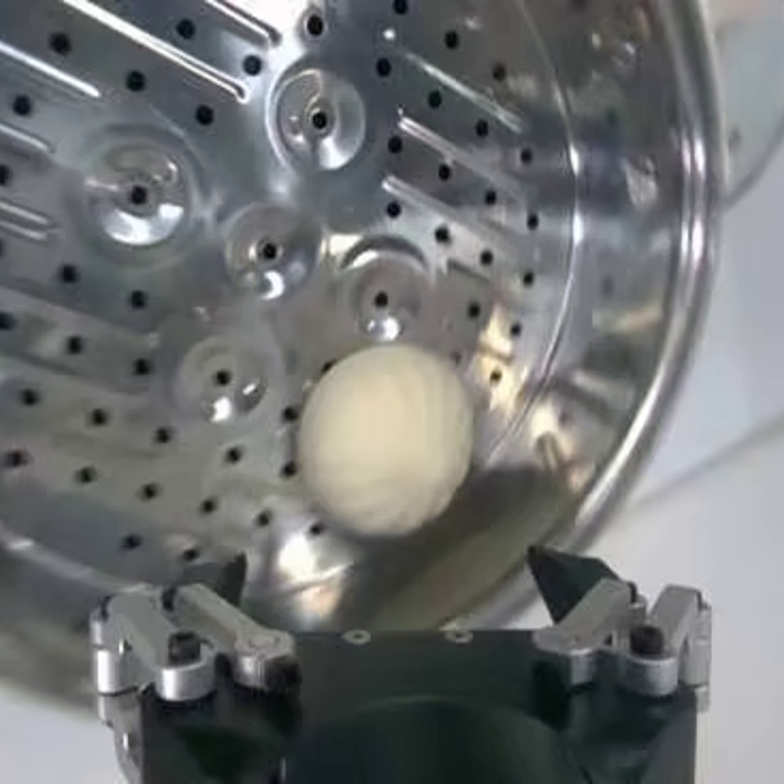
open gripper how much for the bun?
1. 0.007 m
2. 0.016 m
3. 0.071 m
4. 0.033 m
3
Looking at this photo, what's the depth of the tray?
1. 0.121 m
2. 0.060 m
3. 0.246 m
3
